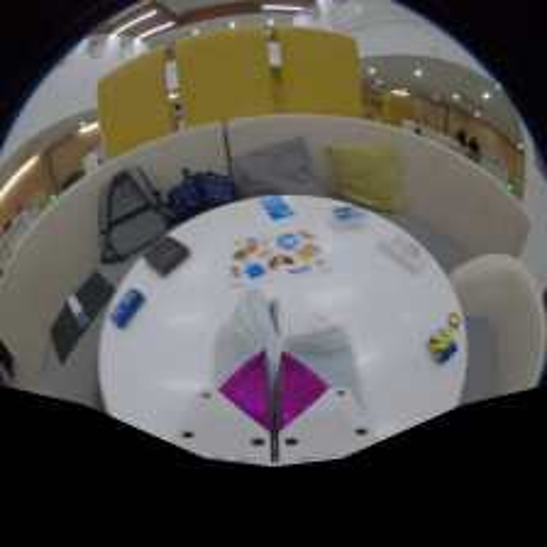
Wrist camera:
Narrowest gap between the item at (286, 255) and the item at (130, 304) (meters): 0.20
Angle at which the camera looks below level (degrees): 48
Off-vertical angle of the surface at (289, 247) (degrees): 88
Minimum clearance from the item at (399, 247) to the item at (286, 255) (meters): 0.14
